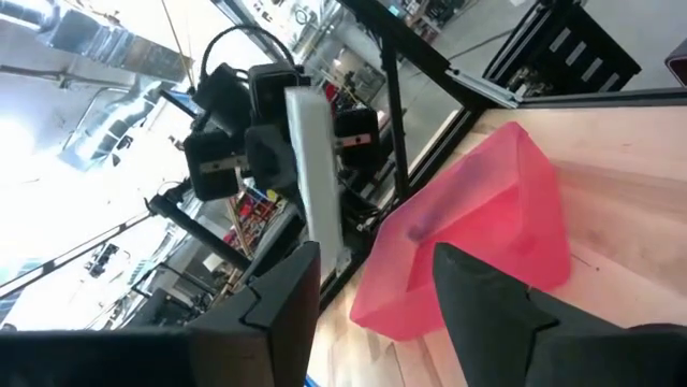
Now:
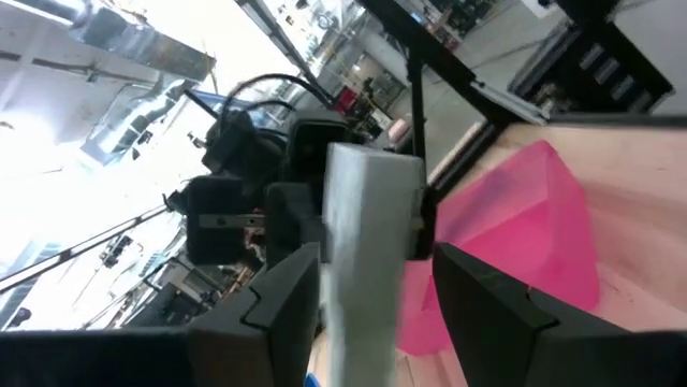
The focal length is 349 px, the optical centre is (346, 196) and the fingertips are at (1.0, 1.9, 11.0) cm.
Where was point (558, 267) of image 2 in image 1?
[530, 246]
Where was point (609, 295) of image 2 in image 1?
[578, 268]
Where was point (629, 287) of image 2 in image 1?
[596, 259]
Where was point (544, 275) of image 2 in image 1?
[518, 256]
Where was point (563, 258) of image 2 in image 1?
[534, 237]
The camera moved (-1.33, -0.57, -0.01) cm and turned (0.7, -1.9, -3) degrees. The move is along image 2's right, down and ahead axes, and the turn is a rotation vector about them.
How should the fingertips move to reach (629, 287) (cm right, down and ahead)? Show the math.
Match in image 1: (596, 259)
Lens distortion: small
Corrected for the turn = (596, 259) rotated by (-0.7, 1.9, 3) degrees = (611, 279)
Disparity in x = 611 - 629 = -18 px
Pixels from centre = 611 - 346 = 265 px
Depth = (focal length · move right - pixels from centre · move ahead) / disparity = (349 · (-1.33) - 265 · (-0.01)) / (-18) = (-464.17 - (-2.65)) / (-18) = -461.52 / (-18) = 25.6 cm
Right of the camera ≈ 21.1 cm
Down from the camera ≈ 6.8 cm
From the fingertips = (right, down, depth) - fingertips = (21.1, 6.8, 25.6) - (1.0, 1.9, 11.0) = (20.1, 4.9, 14.6) cm
If I closed now, would that point be between the fingertips? no
